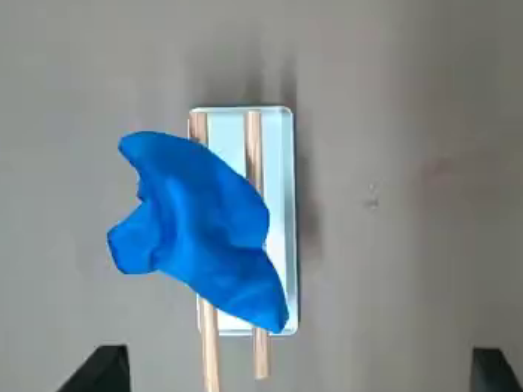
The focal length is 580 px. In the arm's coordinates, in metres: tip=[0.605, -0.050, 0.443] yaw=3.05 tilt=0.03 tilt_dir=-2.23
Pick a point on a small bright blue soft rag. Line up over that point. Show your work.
Small bright blue soft rag: at (198, 227)
Going straight down, the gripper lands at: (328, 173)
Offset right in the picture ≈ -0.093 m
Offset up in the picture ≈ -0.020 m
Picture right, in the arm's axes = (cos(yaw), sin(yaw)) = (cos(3.05), sin(3.05)) = (-0.996, 0.091)
Picture up, in the arm's axes = (-sin(yaw), cos(yaw)) = (-0.091, -0.996)
Move = offset right × picture right + offset up × picture up = -0.093 × (-0.996, 0.091) + (-0.020) × (-0.091, -0.996) = (0.094, 0.011) m
New position = tip + move = (0.605, -0.050) + (0.094, 0.011) = (0.699, -0.039) m
Length of the move = √(0.094² + 0.011²) = 0.095 m
Already lined up (within 0.02 m)? 0.095 ≥ 0.02, so no
